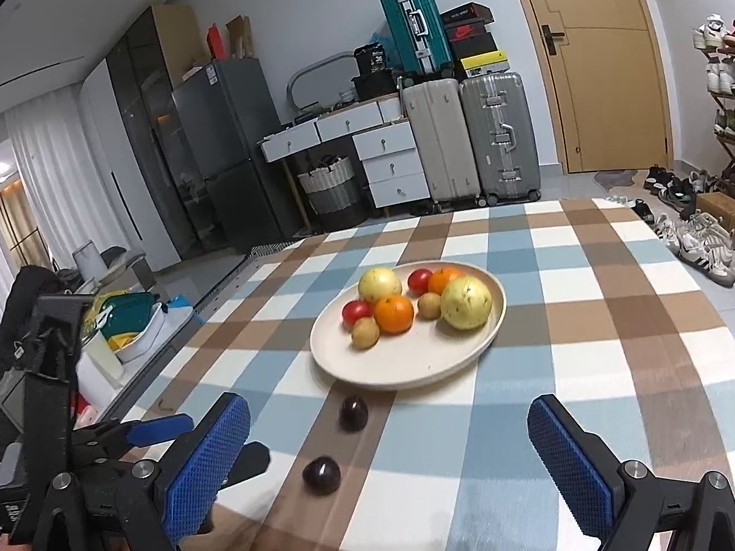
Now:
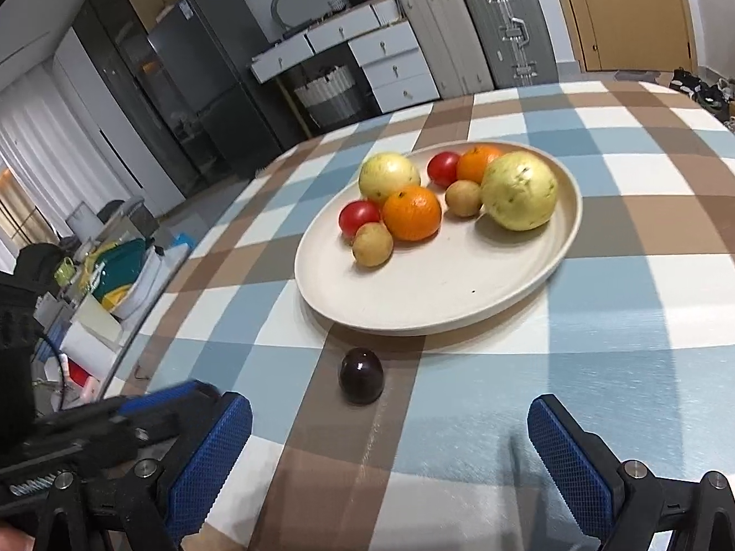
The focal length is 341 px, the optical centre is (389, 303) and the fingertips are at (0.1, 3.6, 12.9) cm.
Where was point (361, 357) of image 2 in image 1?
[355, 400]
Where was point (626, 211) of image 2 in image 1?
[545, 314]
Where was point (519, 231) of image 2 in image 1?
[463, 330]
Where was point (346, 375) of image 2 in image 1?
[344, 411]
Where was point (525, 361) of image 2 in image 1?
[458, 408]
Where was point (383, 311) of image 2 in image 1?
[370, 374]
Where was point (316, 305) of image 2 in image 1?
[326, 367]
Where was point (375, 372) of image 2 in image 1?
[363, 412]
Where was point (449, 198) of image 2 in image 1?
[420, 304]
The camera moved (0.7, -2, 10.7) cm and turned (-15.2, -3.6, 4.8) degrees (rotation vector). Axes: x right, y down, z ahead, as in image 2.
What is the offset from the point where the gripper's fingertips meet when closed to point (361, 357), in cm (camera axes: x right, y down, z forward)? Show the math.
Same point in image 1: (355, 400)
Lens distortion: too large to triangulate
Depth by eye ≈ 16.8 cm
Right of the camera = (x - centre x) * depth / focal length = (361 - 389) * 16.8 / 341 = -1.4 cm
Down from the camera = (y - centre y) * depth / focal length = (357 - 303) * 16.8 / 341 = 2.7 cm
From the fingertips = (right, down, depth) - fingertips = (-1.4, 2.7, 16.8) - (0.1, 3.6, 12.9) = (-1.5, -0.9, 3.9) cm
Between the fingers? no
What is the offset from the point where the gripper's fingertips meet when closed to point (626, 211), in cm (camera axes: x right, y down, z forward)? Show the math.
Same point in image 1: (545, 314)
Lens distortion: too large to triangulate
Depth by eye ≈ 18.6 cm
Right of the camera ≈ 16.3 cm
Down from the camera ≈ -6.3 cm
From the fingertips = (right, down, depth) - fingertips = (16.3, -6.3, 18.6) - (0.1, 3.6, 12.9) = (16.2, -9.9, 5.7) cm
Between the fingers? no
